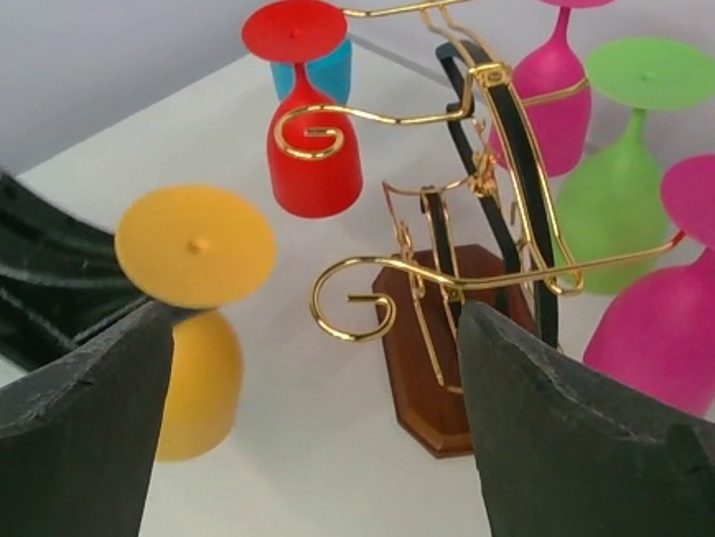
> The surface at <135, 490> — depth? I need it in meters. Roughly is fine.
0.12 meters
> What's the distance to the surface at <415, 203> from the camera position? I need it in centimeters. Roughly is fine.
72 centimeters
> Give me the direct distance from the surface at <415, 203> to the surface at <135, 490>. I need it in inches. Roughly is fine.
24 inches
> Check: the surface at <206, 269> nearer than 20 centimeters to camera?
No
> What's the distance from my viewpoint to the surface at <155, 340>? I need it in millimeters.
130 millimeters
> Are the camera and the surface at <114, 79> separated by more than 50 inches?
No
